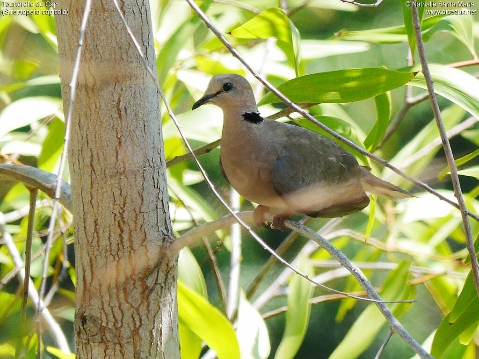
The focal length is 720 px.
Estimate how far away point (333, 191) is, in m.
0.740
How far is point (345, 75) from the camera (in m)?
0.662
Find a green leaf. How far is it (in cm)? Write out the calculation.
Pixel: (340, 86)
Opposite edges: (261, 99), (414, 76)
Size in pixels = √((414 - 261)² + (99 - 76)²) = 155 px
Real size ≈ 14.2 cm
Depth = focal length × real size / size in pixels = 720 × 14.2 / 155 = 66.0 cm
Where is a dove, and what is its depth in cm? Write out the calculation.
Pixel: (286, 161)
Opposite edges: (194, 104), (363, 207)
Size in pixels = √((363 - 194)² + (207 - 104)²) = 198 px
Real size ≈ 20.2 cm
Depth = focal length × real size / size in pixels = 720 × 20.2 / 198 = 73.5 cm
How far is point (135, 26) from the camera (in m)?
0.593
